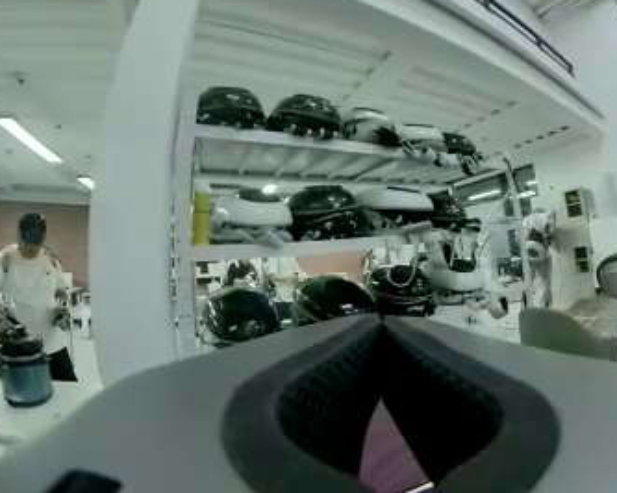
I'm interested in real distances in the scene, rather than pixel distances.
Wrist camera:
Measured point to point, point (327, 108) and point (147, 308) are 938 millimeters apart.
Relative to the camera, point (453, 245) sits at a depth of 1277 millimeters.
Point (530, 214) lies at a distance from point (306, 252) of about 4208 millimeters.
